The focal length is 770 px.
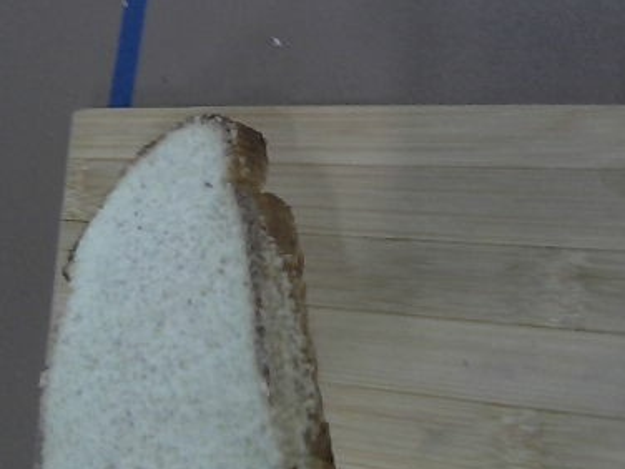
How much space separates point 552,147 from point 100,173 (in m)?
0.15

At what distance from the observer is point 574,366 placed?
228 millimetres

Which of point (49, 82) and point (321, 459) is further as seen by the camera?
point (49, 82)

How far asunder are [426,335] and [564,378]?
4.0 centimetres

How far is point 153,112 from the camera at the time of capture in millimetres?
273

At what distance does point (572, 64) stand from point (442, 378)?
0.11 m

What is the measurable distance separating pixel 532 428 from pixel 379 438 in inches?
1.75

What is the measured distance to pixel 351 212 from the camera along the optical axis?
0.817ft

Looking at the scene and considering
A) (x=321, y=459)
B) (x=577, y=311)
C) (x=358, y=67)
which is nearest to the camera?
(x=321, y=459)

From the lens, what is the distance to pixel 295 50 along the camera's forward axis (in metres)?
0.28

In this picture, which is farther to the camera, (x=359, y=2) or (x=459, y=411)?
(x=359, y=2)

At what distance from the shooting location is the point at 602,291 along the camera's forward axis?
0.748 feet

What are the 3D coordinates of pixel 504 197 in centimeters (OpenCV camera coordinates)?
(5.8, -1.2, 23.8)

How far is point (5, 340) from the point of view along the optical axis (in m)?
0.30

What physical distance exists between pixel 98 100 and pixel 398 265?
139 mm

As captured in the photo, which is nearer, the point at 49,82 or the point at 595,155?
the point at 595,155

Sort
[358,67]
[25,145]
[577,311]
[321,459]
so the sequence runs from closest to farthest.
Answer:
[321,459] < [577,311] < [358,67] < [25,145]

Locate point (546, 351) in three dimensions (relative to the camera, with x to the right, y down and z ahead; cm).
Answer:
(6.7, 3.4, 23.1)

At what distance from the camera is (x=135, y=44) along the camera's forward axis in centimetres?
29.6

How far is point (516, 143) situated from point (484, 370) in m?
0.07

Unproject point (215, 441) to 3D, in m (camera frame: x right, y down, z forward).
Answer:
(-0.019, 0.040, 0.151)

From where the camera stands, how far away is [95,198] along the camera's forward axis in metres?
0.28

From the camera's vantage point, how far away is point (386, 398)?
0.793 feet
